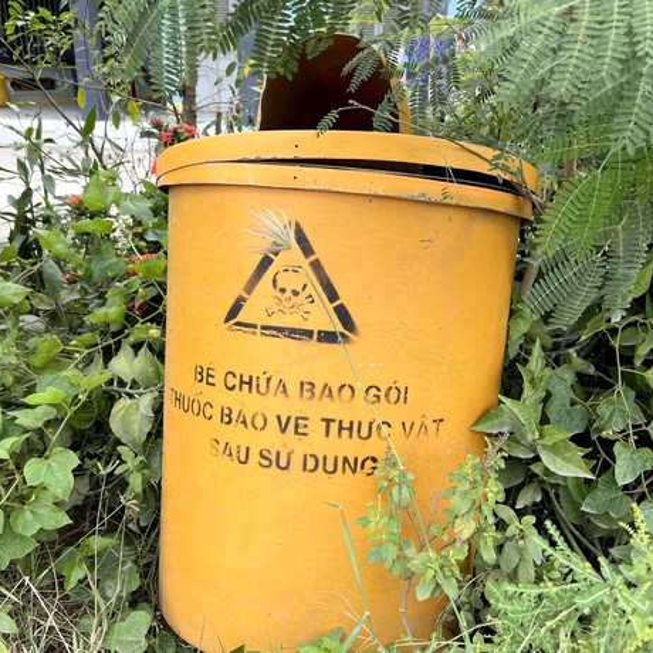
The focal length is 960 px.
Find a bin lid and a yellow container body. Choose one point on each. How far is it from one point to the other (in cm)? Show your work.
Bin lid: at (358, 156), depth ≈ 146.5 cm
Yellow container body: at (320, 371), depth ≈ 150.3 cm
Offset in the image plane ≈ 33.5 cm
Depth offset = 150.3 - 146.5 = 3.8 cm
Total distance = √(offset in the image plane² + depth offset²) = √(33.5² + 3.8²) = 33.7 cm
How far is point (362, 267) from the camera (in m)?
1.487
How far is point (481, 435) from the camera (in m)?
1.654
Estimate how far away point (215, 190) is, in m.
1.544
